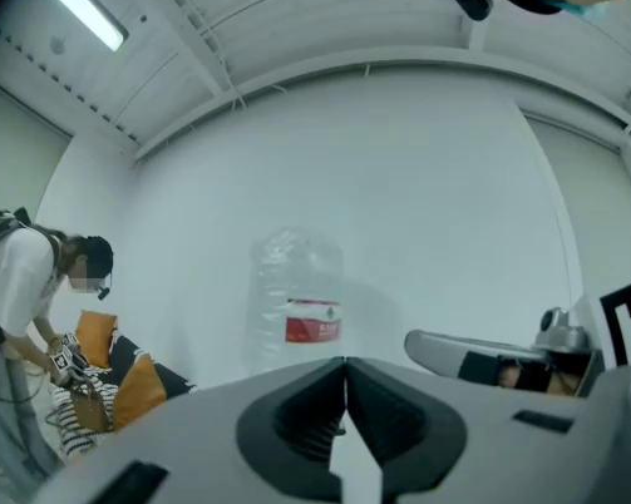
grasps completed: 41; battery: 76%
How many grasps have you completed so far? 41 grasps
Which object has the greater depth, point 482,156 or the bottle near 299,309? Answer in a sentence. Point 482,156 lies farther out.
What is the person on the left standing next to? The person is standing next to a pile of orange and black-and-white patterned cushions.
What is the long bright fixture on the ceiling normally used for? It is normally used to light up the room.
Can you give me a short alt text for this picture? A gripper's dark fingers point toward a clear plastic bottle with a red and white label in a white-walled room, while a person in a cap leans over on the left.
